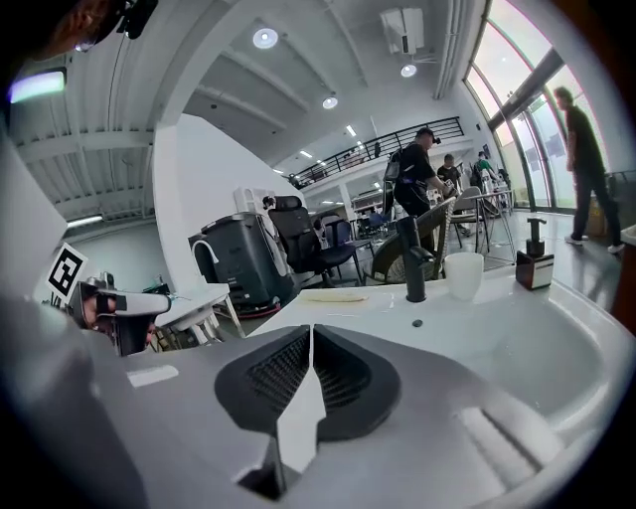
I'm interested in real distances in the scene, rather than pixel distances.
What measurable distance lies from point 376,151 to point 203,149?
544.9 cm

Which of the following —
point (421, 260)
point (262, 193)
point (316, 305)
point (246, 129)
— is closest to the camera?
point (421, 260)

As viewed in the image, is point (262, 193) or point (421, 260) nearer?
point (421, 260)

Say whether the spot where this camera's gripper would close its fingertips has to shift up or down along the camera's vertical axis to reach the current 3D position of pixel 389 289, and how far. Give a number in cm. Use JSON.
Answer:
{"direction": "down", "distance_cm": 4.9}

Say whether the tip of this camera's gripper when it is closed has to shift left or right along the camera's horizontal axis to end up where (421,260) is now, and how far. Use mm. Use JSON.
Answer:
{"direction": "right", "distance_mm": 174}

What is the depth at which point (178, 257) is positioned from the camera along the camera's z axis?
1.104 meters

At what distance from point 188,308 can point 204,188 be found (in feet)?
7.597

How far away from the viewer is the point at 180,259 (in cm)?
111.7

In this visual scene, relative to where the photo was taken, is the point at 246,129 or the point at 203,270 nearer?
the point at 203,270

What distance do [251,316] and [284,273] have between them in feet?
2.032

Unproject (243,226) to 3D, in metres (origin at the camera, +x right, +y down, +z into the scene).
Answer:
(-0.662, -0.228, 1.324)

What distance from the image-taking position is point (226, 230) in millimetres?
1298

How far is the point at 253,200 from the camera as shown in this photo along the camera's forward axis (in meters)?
2.792

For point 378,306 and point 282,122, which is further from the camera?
point 282,122

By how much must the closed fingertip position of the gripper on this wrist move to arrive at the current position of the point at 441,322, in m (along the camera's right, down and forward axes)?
(0.231, 0.074, 0.096)

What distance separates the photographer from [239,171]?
9.207ft

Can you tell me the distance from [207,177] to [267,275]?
219.6 cm

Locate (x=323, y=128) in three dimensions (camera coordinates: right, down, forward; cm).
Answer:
(35.9, -486.8, 502.9)

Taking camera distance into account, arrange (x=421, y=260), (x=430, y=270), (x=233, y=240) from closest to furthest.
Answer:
(x=421, y=260), (x=430, y=270), (x=233, y=240)

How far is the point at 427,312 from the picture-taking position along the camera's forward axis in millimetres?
241

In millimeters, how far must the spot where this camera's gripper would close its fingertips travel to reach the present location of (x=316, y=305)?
313

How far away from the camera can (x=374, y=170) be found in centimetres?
492.4

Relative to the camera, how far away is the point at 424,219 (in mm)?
440

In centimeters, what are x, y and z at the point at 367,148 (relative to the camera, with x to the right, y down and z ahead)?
(200.0, -387.1, 489.1)

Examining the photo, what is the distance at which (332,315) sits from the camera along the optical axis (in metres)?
0.338

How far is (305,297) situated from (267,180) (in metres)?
3.785

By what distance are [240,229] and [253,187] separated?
88.62 inches
